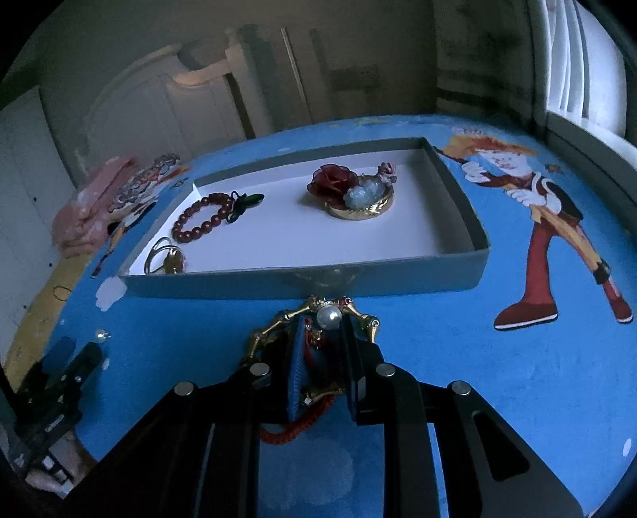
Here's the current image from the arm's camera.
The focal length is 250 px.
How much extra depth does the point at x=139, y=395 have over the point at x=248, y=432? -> 3 in
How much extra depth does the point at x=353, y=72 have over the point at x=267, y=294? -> 21 in
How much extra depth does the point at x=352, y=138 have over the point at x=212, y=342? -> 8 in
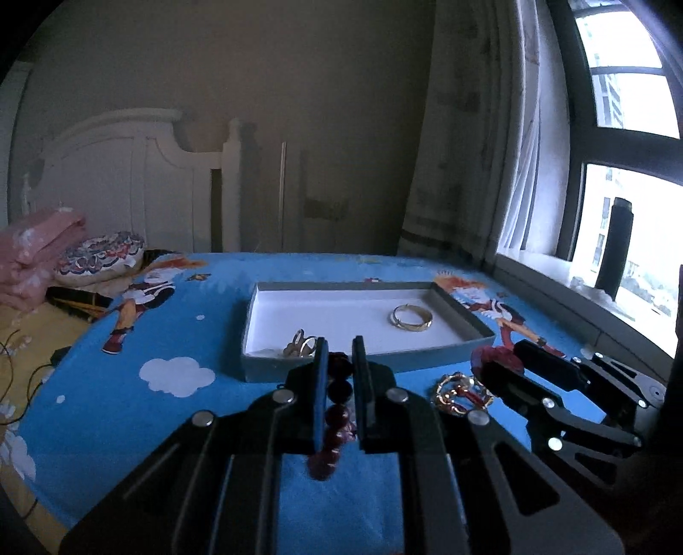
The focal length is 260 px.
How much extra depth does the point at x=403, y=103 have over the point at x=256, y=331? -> 25 in
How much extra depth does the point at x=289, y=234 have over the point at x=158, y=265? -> 24 in
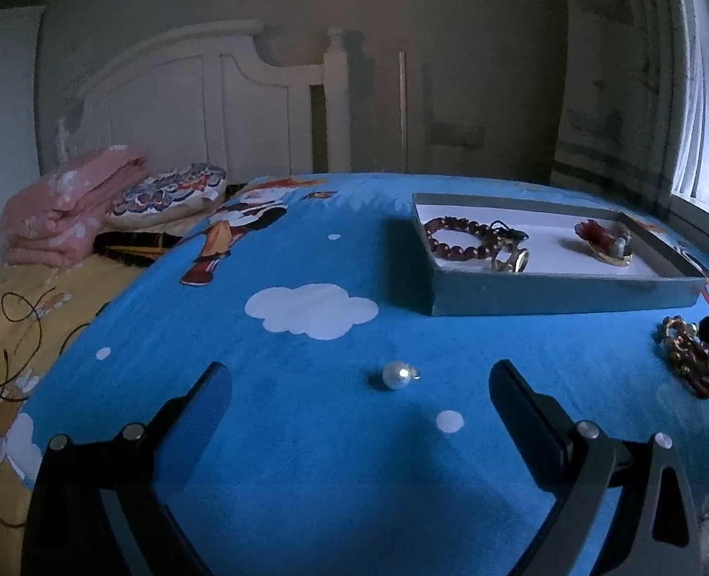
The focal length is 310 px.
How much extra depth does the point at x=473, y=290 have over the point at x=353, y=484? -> 3 in
